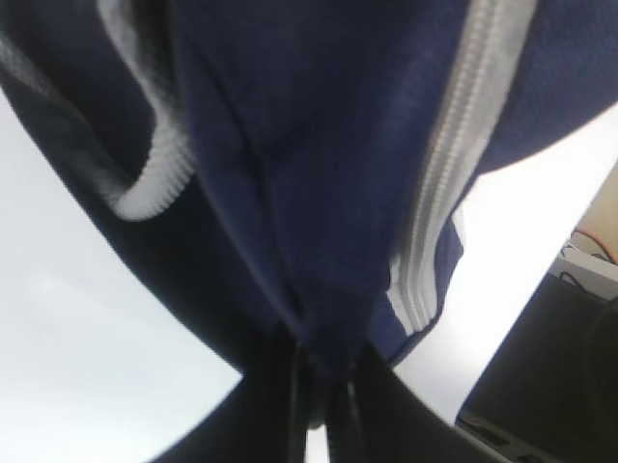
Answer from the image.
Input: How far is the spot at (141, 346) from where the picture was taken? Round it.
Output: Looks like 11 in.
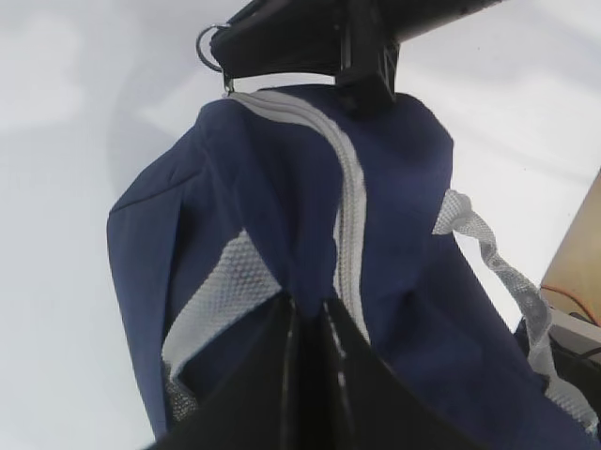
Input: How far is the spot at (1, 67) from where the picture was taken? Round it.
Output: Looks like 15 in.
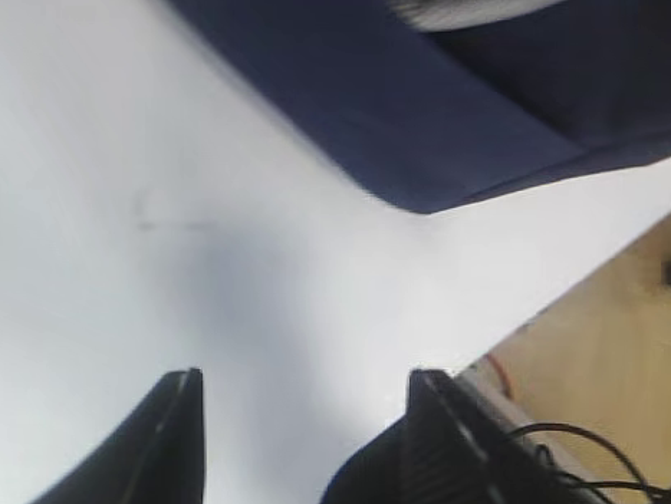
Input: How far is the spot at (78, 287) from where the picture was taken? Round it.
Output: Looks like 11 in.
